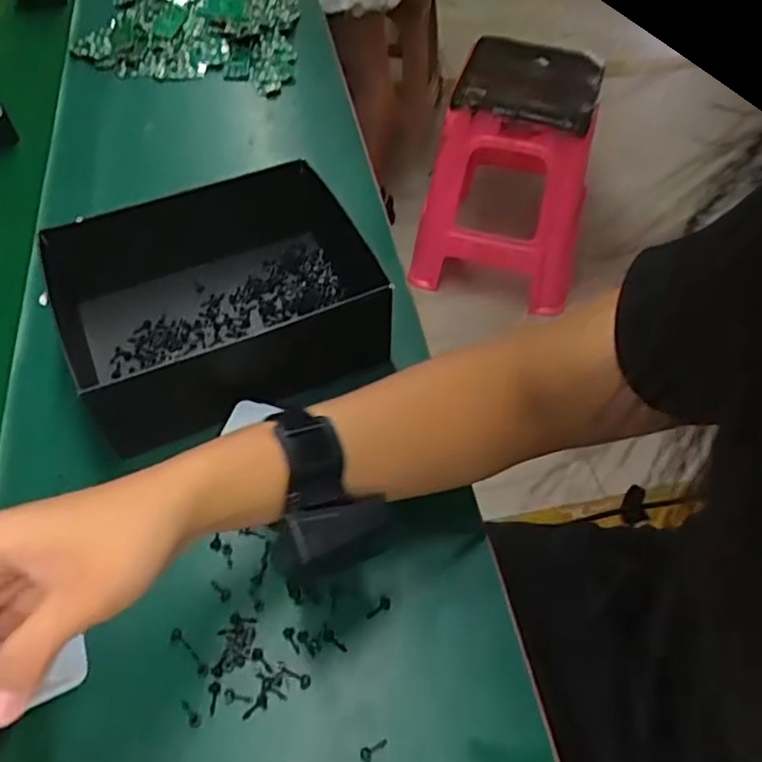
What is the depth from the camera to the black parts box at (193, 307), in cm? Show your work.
Edges: (65, 351), (378, 261)
True size across the line of sight ≈ 26.7 cm
Size in the image = √((378 - 65)² + (351 - 261)²) = 326 px
Focal length ≈ 650 px
Distance from the camera = focal length · true size / size in the image = 650 · 26.7 / 326 = 53.2 cm
